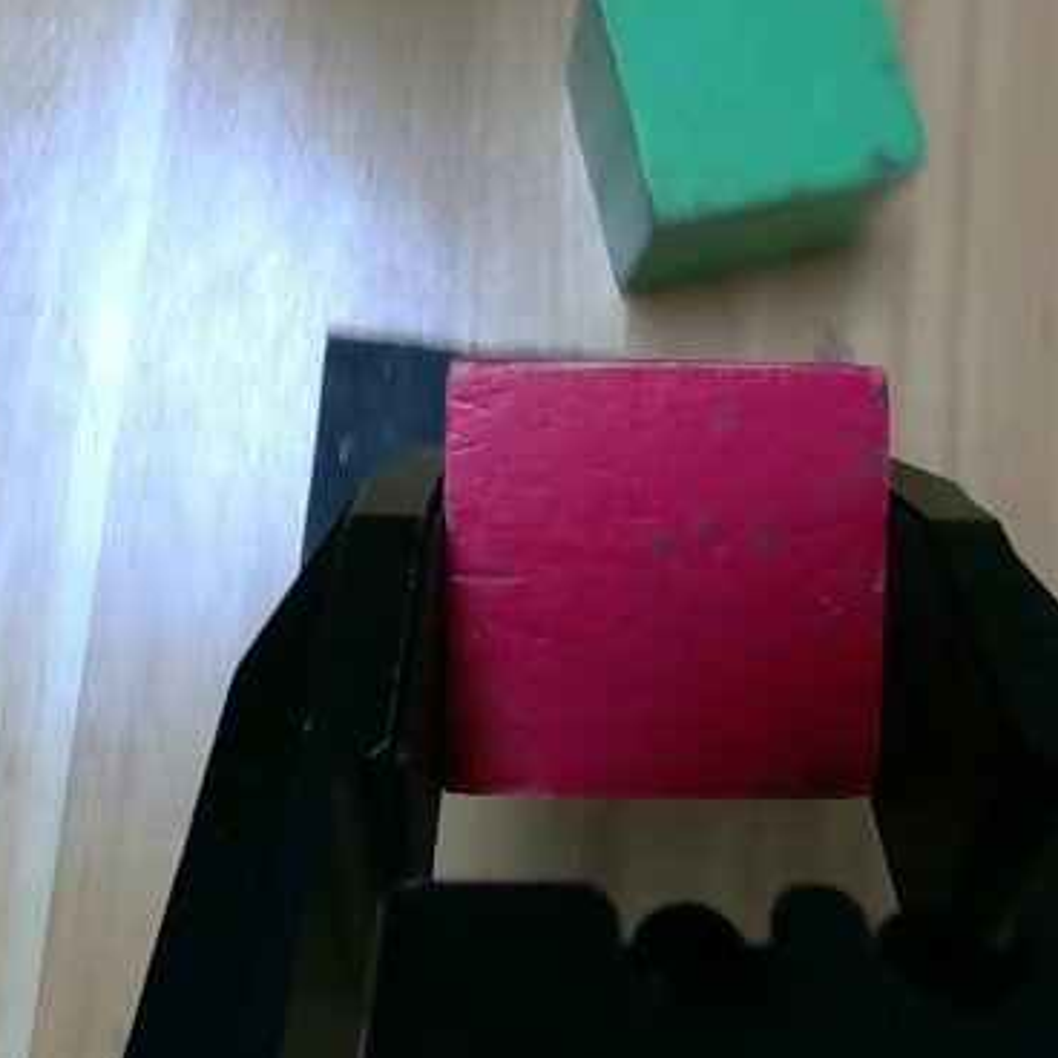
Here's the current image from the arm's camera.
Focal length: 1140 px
<question>Would you say the red block located at 662,576 is wider than 2 cm? Format: JSON</question>
<answer>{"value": true}</answer>
<question>Is the green block located at 746,87 nearer the camera than the red block located at 662,576, or is it the reverse? Format: JSON</question>
<answer>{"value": "red block"}</answer>
<question>how far is it the green block located at 746,87 to the red block located at 662,576
Give it in cm. Format: JSON</question>
<answer>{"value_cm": 8.6}</answer>
